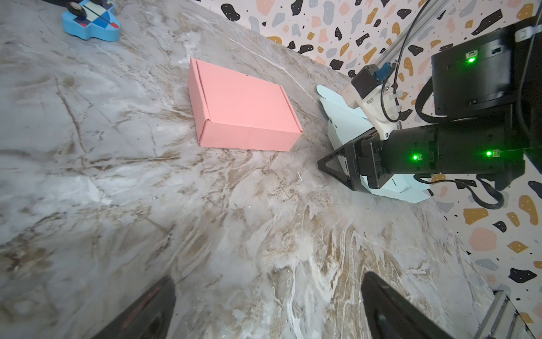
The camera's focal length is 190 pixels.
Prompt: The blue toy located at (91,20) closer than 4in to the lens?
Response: Nope.

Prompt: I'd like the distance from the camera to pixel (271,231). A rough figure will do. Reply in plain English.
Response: Pixel (271,231) lies at roughly 9in from the camera.

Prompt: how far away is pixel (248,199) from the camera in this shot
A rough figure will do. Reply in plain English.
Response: From the lens, pixel (248,199) is about 10in away.

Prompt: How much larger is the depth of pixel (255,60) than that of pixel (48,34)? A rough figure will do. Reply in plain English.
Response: From the viewpoint, pixel (255,60) is farther than pixel (48,34) by approximately 8in.

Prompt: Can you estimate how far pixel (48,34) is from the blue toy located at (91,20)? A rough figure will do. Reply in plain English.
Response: The actual distance between the blue toy located at (91,20) and pixel (48,34) is close to 2in.

